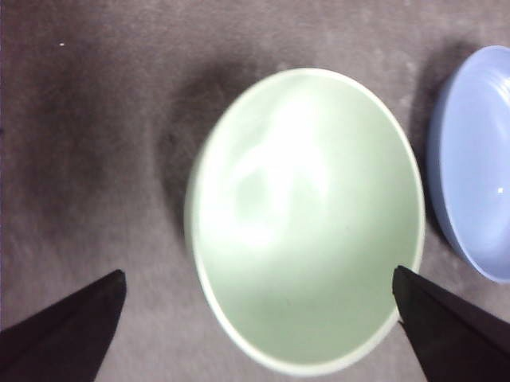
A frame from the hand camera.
- What's the distance from the claw tips to the green bowl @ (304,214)? A rough figure will do.
- roughly 109 millimetres
